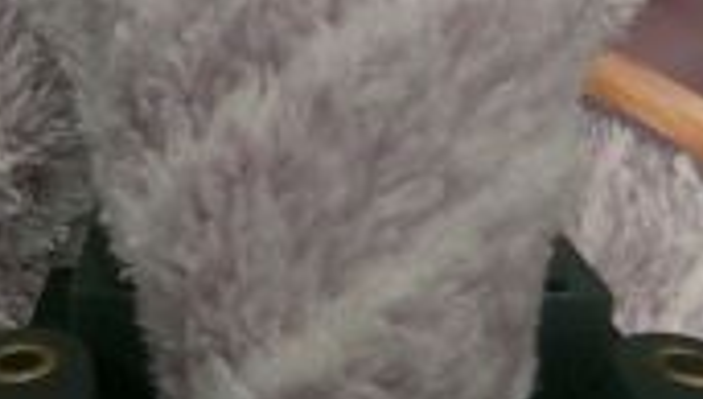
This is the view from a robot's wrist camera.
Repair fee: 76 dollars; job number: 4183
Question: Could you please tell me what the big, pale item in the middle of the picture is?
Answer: It appears to be a piece of soft, fluffy fabric with a greyish-lilac pile.

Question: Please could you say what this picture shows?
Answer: The picture shows a close-up of fluffy, pale greyish-purple material at a dark gripper, with more of the fuzzy material on either side.

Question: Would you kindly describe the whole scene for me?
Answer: A fuzzy, greyish-lilac material fills most of the view, in front of dark gripper parts with brass-coloured rings at the lower corners. More fluffy material is visible at the left and right sides. An orange-brown strip, possibly wood, crosses the upper right in front of a dull reddish-purple area.

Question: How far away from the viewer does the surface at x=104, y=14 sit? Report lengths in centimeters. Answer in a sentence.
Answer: It's 6.5 cm away.

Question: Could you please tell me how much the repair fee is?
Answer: 76 dollars

